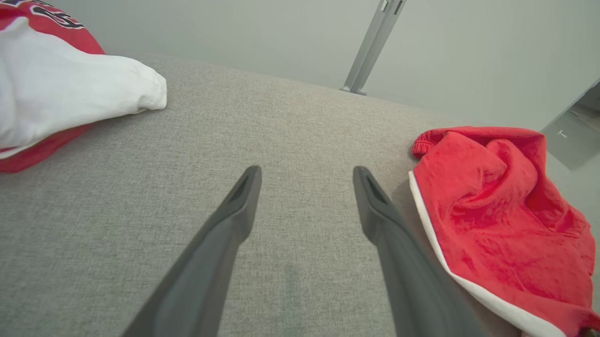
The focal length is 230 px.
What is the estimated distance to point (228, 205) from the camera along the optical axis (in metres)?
0.083

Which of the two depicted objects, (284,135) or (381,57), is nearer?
(284,135)

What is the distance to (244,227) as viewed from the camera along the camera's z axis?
0.085 metres

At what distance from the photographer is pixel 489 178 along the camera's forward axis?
0.677 ft

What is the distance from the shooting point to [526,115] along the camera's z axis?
939 millimetres

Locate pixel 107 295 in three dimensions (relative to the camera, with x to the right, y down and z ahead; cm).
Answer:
(-11.0, 7.7, 12.4)

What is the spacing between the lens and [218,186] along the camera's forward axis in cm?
18.9

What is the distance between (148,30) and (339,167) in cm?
62.3

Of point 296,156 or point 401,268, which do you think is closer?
point 401,268

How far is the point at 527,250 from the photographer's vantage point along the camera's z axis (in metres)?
0.207

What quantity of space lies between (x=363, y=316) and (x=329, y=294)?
2.7 centimetres

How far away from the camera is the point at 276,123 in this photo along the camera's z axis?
269 millimetres

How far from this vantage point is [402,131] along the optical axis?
1.125 ft

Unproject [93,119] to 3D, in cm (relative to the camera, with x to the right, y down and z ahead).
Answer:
(-16.2, -3.3, 17.3)

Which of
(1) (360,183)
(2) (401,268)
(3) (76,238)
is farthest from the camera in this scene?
(3) (76,238)

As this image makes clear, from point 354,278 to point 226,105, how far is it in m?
0.223

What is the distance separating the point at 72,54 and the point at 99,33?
53.0cm

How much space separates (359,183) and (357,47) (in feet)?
2.219

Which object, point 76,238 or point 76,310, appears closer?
point 76,310

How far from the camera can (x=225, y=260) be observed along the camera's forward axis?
0.069 m

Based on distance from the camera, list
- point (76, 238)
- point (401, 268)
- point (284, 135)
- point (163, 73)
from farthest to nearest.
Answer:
point (163, 73)
point (284, 135)
point (76, 238)
point (401, 268)

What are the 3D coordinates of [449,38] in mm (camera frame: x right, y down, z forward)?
(454, -375, 675)

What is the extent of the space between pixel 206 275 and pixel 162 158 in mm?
165
